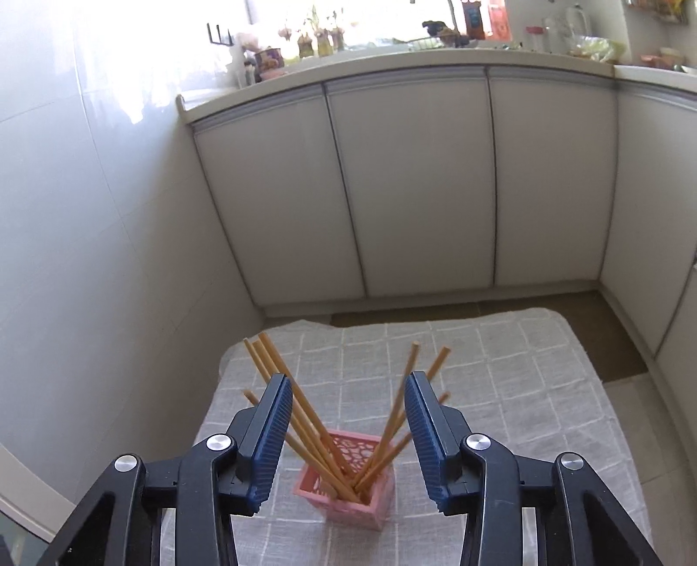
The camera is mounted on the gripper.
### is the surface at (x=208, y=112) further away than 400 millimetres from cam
Yes

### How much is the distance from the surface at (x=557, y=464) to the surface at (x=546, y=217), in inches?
Approximately 35.7 inches

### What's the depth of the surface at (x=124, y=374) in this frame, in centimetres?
Approximately 51.1 centimetres

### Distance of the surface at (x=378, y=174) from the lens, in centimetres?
Approximately 76.9 centimetres

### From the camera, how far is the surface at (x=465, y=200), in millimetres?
Approximately 778 millimetres

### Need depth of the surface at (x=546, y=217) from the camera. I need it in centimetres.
Approximately 76.6 centimetres

